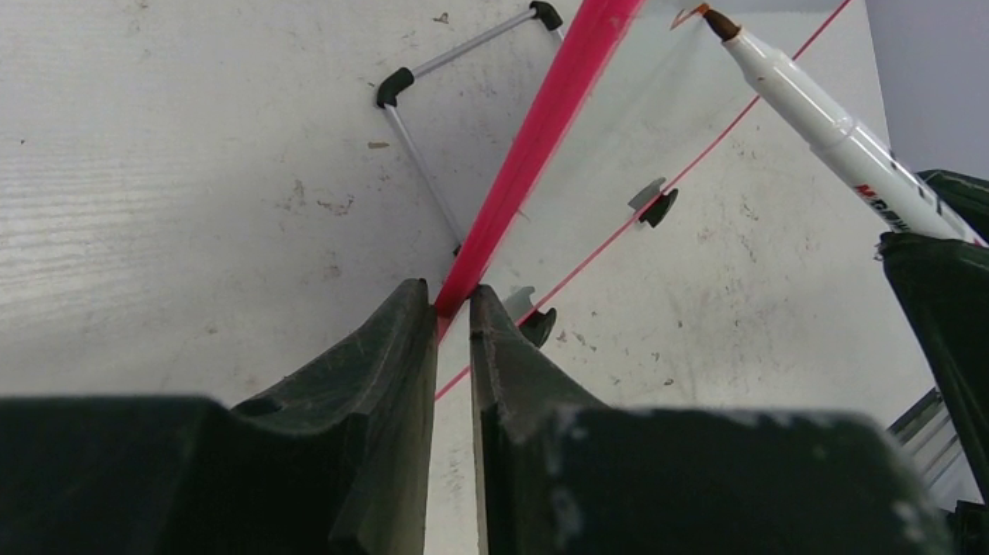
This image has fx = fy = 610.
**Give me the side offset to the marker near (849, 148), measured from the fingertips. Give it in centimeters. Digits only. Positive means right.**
+7.9

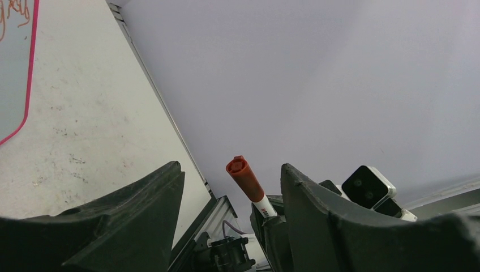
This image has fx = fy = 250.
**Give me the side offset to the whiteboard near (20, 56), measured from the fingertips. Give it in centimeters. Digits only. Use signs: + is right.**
-25.6

